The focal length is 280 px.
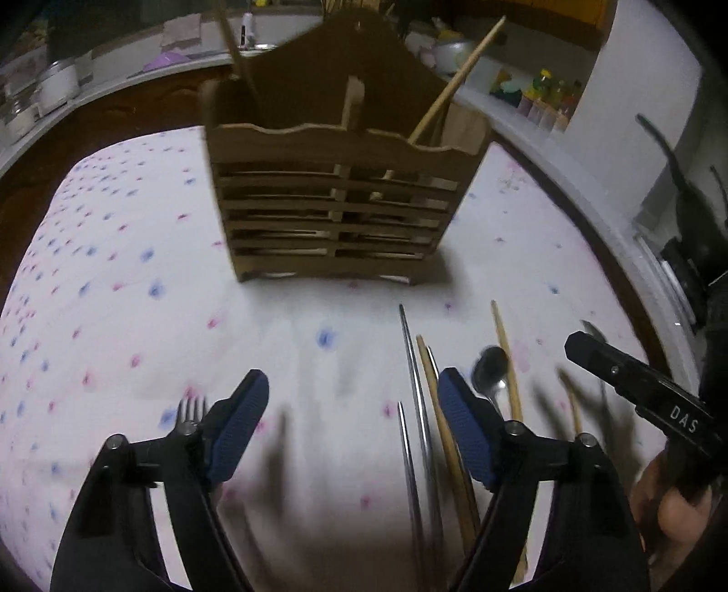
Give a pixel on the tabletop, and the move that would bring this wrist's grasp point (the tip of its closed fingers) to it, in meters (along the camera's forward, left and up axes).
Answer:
(136, 282), offset (0.045, 0.170, 0.048)

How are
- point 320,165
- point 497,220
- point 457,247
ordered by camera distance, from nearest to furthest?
point 320,165, point 457,247, point 497,220

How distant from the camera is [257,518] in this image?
110 mm

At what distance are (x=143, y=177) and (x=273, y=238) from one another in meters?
0.252

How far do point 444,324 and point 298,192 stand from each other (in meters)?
0.139

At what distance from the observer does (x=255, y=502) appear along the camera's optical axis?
0.115 metres

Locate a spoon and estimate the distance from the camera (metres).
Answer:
[489, 369], 0.173 metres

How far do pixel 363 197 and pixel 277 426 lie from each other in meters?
0.139

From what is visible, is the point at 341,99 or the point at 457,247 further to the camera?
the point at 457,247

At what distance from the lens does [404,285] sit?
21.7 cm

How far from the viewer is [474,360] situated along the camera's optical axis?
18.8 cm

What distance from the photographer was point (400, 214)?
0.535 ft

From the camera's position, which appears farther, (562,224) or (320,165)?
(562,224)

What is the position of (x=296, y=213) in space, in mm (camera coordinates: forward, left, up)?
(159, 32, 50)

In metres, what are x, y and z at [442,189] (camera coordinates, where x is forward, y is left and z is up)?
(0.150, -0.054, 0.064)

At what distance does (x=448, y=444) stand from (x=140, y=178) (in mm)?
414

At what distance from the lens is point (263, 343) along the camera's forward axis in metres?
0.170

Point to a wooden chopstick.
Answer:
(437,400)

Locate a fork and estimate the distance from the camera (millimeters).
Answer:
(191, 410), 137 millimeters

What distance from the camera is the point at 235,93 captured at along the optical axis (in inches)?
4.50

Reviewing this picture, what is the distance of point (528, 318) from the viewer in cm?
22.1
